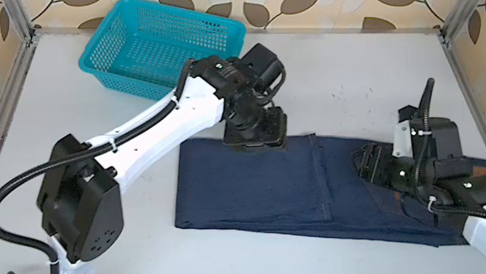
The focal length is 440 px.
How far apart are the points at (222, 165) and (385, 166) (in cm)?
34.1
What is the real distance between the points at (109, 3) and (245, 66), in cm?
63.5
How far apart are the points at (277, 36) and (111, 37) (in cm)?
45.2
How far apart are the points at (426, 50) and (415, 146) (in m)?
0.64
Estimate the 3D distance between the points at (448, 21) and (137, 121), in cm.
104.2
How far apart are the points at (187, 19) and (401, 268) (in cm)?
73.0
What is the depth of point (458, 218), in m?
0.57
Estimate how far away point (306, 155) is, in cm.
96.5
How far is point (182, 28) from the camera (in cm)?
116.1
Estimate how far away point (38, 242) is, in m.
0.52
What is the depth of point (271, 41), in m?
1.27
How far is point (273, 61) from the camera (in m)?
0.68
